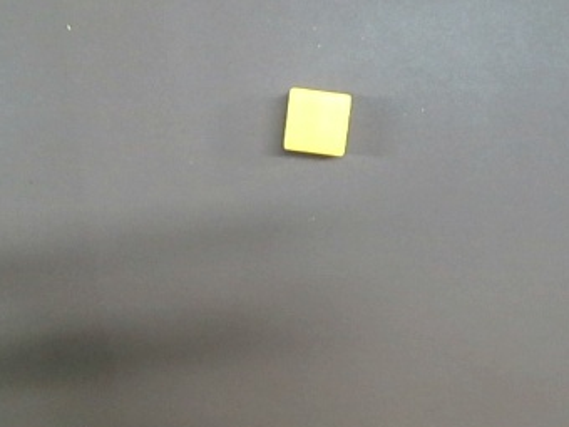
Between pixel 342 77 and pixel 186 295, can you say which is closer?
pixel 342 77

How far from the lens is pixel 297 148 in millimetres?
546

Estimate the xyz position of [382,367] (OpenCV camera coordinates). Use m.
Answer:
(0.093, 0.147, 0.607)

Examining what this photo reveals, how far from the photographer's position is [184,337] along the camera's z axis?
616mm

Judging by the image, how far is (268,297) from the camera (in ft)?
1.98

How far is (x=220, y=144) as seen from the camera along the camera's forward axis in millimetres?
586

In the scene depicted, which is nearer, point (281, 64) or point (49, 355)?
point (281, 64)

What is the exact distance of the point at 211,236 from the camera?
600 mm

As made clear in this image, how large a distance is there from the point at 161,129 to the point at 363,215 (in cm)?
19.7

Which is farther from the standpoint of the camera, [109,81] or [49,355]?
[49,355]

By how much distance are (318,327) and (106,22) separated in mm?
333

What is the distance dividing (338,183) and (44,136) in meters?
0.27

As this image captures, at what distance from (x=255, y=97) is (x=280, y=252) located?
0.14 m

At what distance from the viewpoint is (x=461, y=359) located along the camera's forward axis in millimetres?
601

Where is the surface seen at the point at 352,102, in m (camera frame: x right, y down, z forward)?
(0.060, -0.097, 0.574)

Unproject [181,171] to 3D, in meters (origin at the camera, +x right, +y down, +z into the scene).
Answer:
(-0.092, -0.037, 0.592)

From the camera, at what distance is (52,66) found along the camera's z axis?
1.921 feet

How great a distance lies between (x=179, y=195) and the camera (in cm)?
59.6

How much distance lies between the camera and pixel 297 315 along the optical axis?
605 millimetres

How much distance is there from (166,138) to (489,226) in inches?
11.91

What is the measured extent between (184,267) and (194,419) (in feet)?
0.50
